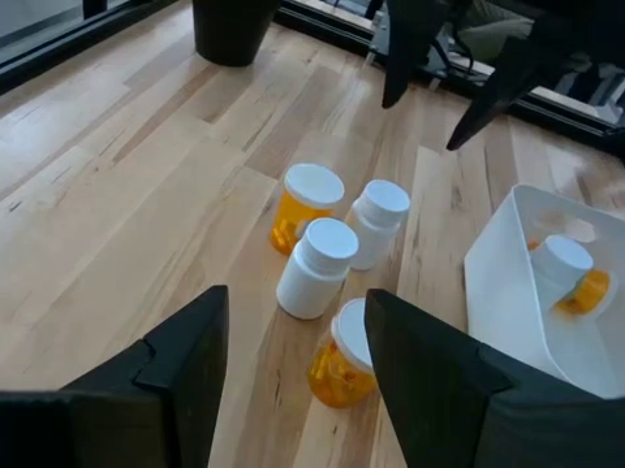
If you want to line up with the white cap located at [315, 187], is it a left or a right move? right
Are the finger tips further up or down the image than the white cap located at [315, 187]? down
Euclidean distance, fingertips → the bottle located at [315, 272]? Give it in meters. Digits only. 0.168
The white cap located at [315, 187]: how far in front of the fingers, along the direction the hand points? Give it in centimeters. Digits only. 21.2
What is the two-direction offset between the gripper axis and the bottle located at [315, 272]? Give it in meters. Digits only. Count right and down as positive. (0.022, 0.060)
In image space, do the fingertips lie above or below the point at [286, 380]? above
